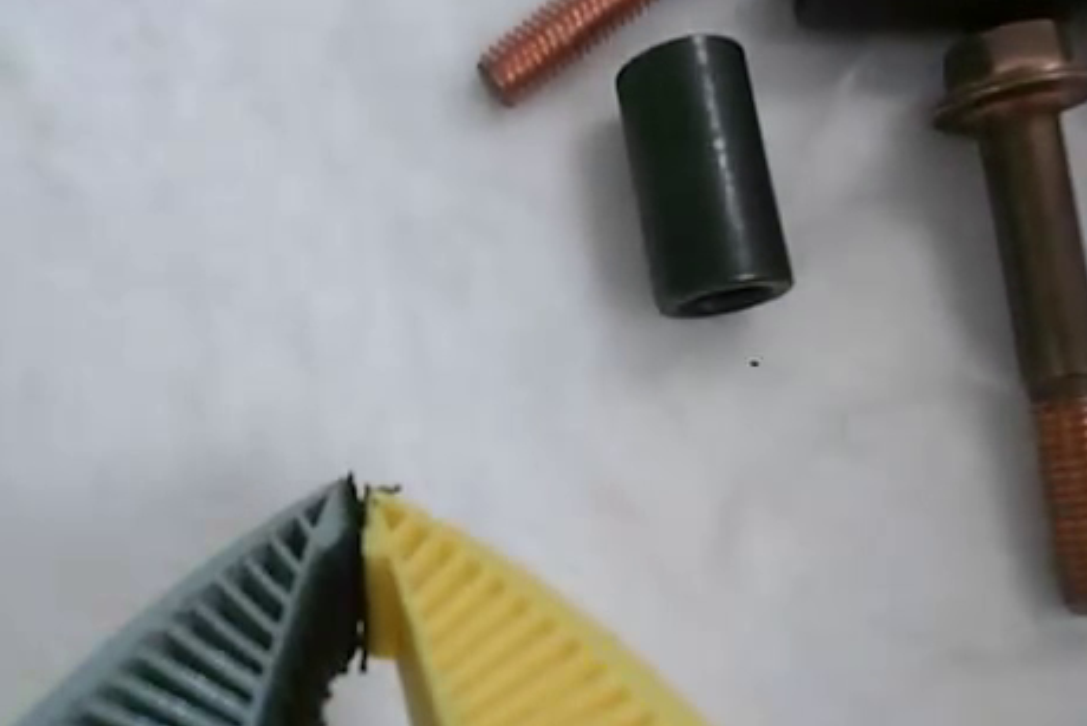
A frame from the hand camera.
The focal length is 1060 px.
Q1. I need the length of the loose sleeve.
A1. approximately 1.5 inches

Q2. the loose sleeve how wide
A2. approximately 0.7 inches

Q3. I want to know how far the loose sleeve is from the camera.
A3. approximately 5.5 inches

